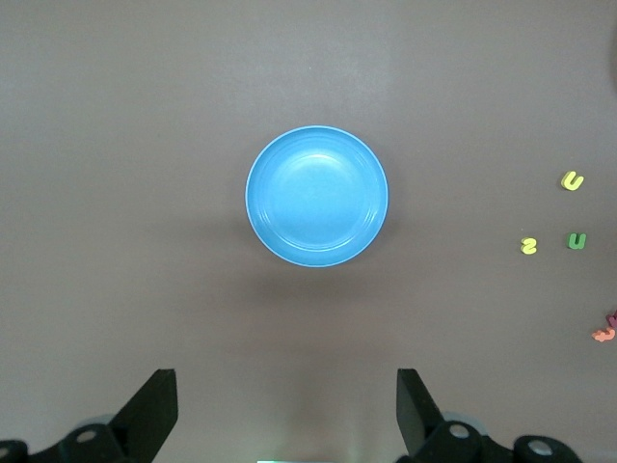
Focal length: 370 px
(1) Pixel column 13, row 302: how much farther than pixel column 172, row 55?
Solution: 87 mm
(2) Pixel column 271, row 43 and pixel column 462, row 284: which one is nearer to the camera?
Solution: pixel column 271, row 43
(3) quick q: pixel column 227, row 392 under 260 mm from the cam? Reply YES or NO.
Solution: NO
